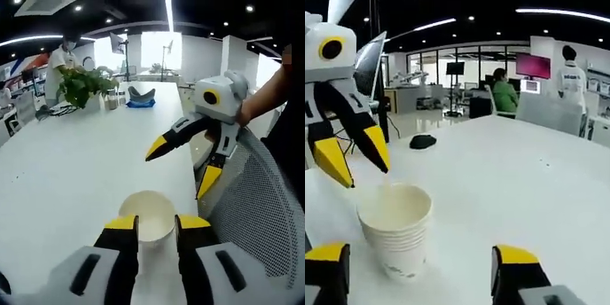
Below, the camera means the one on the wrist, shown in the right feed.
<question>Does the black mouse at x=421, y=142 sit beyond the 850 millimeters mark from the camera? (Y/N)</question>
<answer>N</answer>
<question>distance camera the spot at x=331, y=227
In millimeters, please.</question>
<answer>Maybe 248 millimeters.</answer>
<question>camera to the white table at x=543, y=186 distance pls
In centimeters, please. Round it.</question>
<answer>44 centimeters or so.</answer>
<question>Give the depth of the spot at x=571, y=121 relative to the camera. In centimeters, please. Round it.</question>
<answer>About 98 centimeters from the camera.</answer>
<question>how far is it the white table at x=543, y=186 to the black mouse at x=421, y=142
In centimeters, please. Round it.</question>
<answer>Close to 41 centimeters.</answer>
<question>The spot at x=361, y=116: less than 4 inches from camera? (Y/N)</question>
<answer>N</answer>
